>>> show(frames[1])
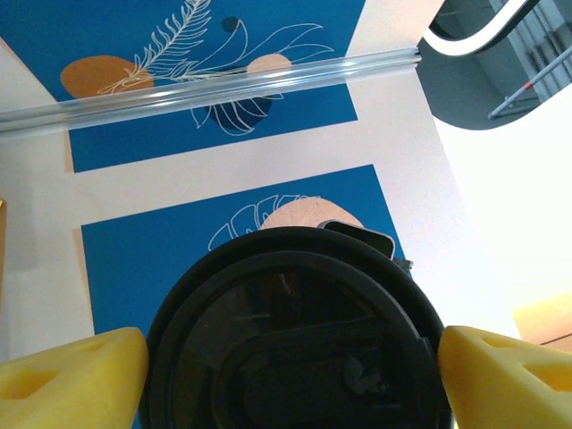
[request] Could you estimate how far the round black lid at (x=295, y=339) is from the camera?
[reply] 85mm
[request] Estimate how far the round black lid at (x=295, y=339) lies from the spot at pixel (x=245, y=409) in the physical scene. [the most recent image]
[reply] 20mm
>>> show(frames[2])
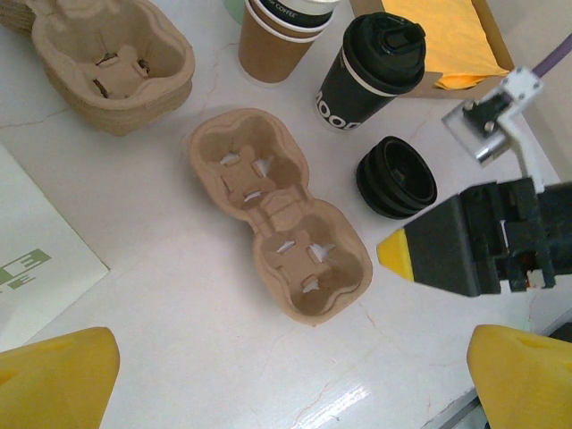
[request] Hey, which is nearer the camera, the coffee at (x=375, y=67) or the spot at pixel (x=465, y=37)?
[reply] the coffee at (x=375, y=67)
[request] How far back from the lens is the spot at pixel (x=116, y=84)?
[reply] 311mm
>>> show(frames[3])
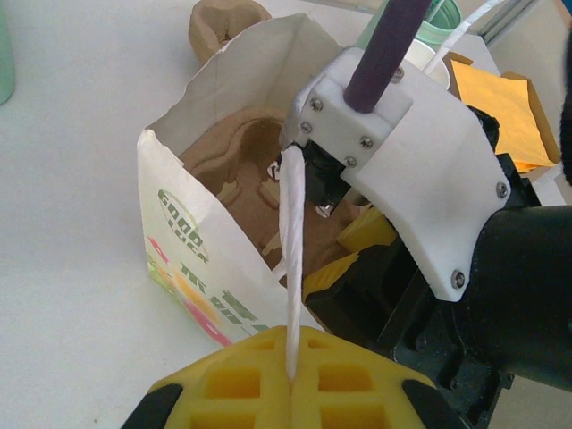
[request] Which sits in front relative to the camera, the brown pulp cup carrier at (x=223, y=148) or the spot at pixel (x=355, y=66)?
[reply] the spot at pixel (x=355, y=66)
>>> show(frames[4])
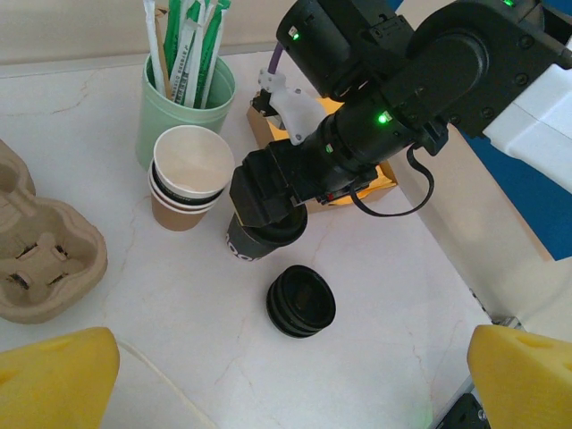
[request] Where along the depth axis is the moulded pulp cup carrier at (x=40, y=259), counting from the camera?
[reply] 362mm
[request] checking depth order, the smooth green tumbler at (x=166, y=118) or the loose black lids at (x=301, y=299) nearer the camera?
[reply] the smooth green tumbler
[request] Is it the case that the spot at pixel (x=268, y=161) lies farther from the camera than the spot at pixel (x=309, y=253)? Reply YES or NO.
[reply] NO
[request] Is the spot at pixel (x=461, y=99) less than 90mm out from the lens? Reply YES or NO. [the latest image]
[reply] NO
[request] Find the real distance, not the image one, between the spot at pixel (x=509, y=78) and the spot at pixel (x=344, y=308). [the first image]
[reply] 2553mm
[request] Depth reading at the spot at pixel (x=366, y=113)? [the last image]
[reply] 247mm
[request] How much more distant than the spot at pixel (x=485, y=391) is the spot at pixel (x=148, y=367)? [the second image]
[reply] 199mm
